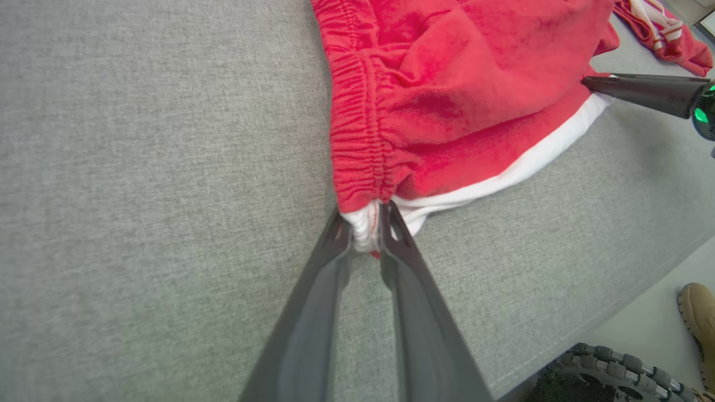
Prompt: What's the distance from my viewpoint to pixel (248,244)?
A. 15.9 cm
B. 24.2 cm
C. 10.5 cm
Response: C

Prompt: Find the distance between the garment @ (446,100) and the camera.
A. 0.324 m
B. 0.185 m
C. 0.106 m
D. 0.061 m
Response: C

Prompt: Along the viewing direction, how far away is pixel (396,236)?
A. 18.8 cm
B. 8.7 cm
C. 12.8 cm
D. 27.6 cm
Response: B

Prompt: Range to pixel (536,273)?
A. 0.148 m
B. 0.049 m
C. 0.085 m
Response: A

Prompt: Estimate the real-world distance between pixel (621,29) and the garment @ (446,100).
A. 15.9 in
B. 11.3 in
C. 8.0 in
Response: A

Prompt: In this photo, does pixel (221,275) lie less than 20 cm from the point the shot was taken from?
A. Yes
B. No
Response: A

